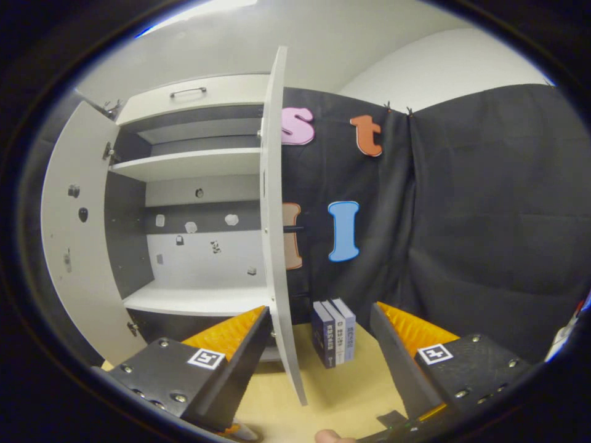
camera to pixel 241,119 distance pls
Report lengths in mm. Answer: around 531 millimetres
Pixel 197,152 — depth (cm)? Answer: around 43.9 centimetres
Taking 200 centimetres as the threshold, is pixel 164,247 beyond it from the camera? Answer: no
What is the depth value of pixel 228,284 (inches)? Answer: around 27.2 inches
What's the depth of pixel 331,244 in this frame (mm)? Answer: around 863 millimetres
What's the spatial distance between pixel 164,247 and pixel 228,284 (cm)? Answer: around 30.1 centimetres
